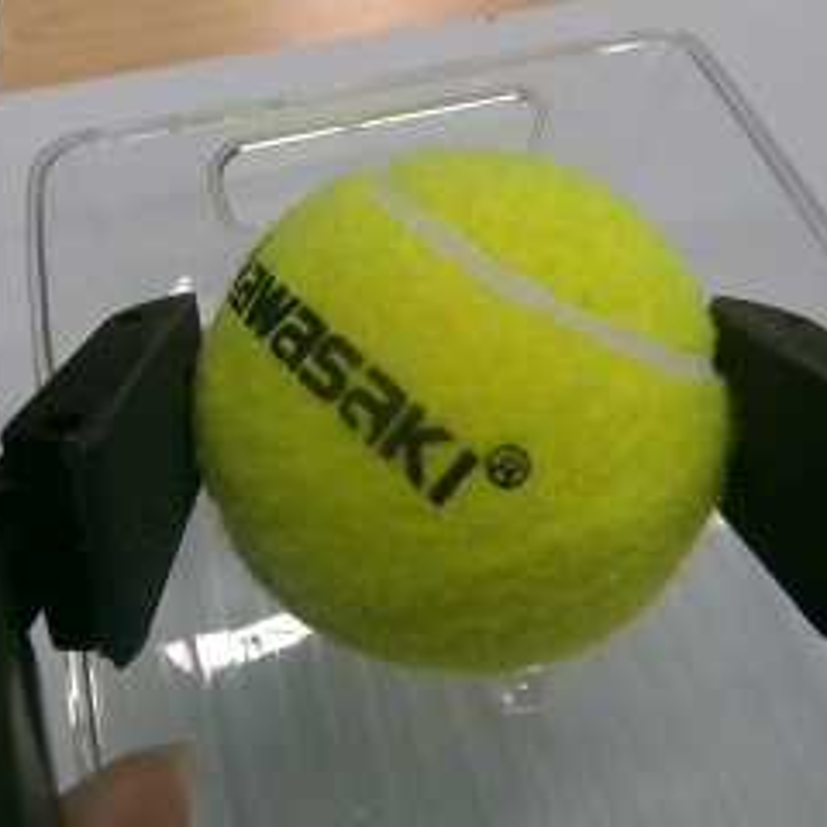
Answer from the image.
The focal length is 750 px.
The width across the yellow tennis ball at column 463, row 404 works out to 6.7 cm.
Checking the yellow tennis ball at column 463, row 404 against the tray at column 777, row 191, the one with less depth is the yellow tennis ball.
